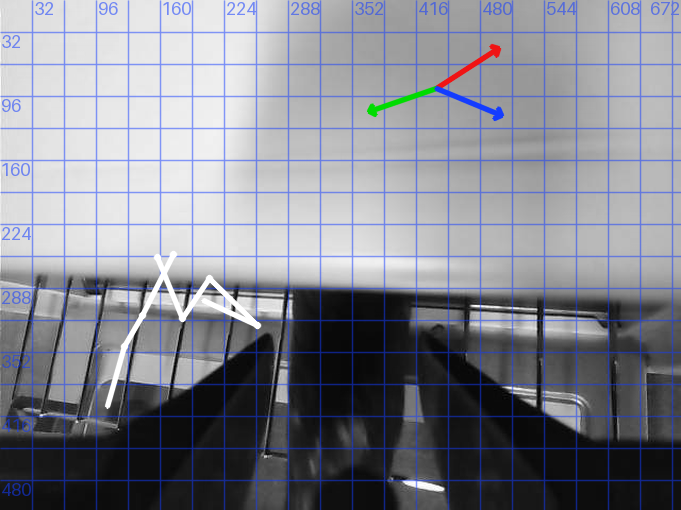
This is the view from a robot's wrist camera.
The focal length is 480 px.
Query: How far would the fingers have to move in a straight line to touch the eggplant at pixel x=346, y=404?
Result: 0.016 m
